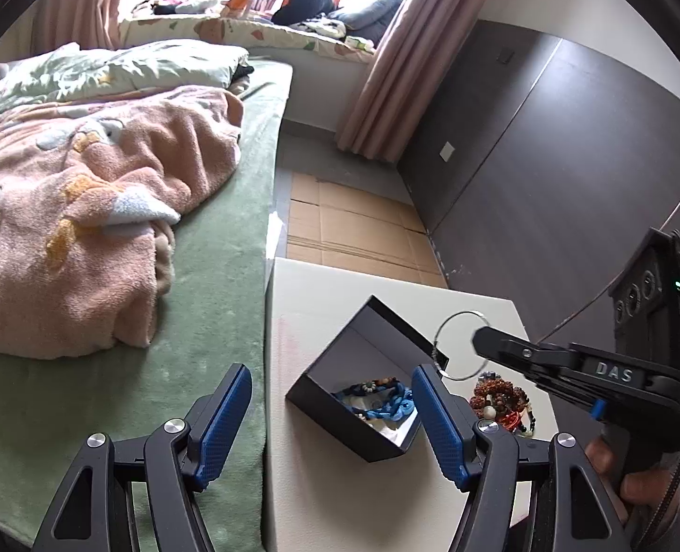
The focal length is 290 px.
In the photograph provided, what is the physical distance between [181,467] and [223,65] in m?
0.84

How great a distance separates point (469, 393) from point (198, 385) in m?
0.31

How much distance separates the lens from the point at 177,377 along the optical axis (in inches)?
8.41

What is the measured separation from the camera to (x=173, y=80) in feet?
1.60

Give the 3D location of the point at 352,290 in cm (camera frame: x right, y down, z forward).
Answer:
(1.5, 1.8, 36.1)

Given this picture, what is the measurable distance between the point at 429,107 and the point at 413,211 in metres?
0.70

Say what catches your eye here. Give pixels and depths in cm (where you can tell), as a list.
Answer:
- bed [214, 293]: 28.4 cm
- open black box [365, 384]: 26.8 cm
- thin silver bangle [462, 344]
- blue chain [391, 406]

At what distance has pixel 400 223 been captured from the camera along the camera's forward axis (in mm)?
1388

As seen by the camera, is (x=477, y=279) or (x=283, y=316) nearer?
(x=283, y=316)

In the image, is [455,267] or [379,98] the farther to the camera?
[379,98]

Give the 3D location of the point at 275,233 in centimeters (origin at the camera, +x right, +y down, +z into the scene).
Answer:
(-23.2, -15.4, 103.1)

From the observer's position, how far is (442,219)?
1.31m

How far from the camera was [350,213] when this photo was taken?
128.2 centimetres

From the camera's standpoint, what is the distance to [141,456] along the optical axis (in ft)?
0.18

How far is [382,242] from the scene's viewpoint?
1.23 meters

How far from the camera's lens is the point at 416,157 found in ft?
5.26

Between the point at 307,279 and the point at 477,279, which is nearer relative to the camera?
the point at 307,279

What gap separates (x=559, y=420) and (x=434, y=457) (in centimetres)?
64.3
